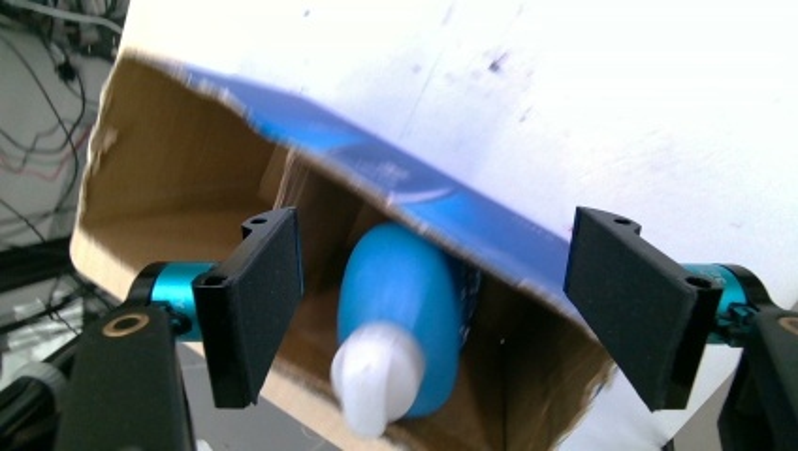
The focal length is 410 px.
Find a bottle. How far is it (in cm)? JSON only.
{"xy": [409, 286], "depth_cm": 17.0}
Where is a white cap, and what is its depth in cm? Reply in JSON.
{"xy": [377, 361], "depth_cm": 14.1}
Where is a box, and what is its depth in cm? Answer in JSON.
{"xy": [217, 149], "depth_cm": 28.3}
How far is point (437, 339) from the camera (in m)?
0.167
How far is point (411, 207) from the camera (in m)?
0.171
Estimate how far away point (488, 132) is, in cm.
30.4
